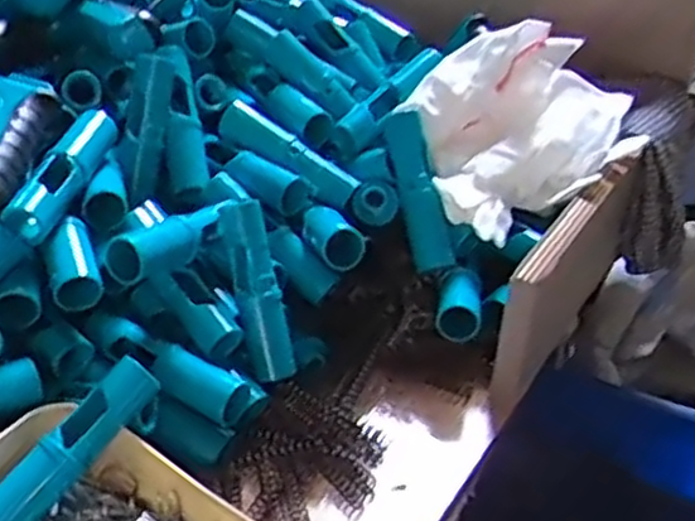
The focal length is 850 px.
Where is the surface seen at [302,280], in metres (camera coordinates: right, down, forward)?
(-0.033, 0.015, 0.611)

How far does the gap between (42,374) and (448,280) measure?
0.299 m

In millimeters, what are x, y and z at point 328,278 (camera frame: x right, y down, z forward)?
(-14, 13, 607)

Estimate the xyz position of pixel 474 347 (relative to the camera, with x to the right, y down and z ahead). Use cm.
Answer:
(9.0, 6.2, 60.5)

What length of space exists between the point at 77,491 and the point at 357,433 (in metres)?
0.178

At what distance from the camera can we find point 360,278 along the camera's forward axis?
62.8 cm

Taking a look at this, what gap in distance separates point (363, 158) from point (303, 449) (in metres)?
0.240

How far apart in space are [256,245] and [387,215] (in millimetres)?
118

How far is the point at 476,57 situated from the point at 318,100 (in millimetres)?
129

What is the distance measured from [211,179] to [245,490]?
0.757 ft

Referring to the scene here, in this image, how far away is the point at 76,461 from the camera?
463 millimetres

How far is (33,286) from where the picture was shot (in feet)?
1.704

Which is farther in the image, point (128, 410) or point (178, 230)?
point (178, 230)

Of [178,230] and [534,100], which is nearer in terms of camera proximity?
[178,230]

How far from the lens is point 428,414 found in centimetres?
61.2

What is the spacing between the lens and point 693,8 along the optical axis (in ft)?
2.533

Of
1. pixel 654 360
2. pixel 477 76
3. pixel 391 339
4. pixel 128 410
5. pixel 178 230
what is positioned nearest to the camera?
pixel 128 410

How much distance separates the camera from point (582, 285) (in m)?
0.739

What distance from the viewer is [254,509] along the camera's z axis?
1.714ft

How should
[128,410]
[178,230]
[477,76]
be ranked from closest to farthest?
[128,410]
[178,230]
[477,76]

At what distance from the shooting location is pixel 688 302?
1009 mm

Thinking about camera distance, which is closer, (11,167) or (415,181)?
(11,167)

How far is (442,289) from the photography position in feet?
2.114
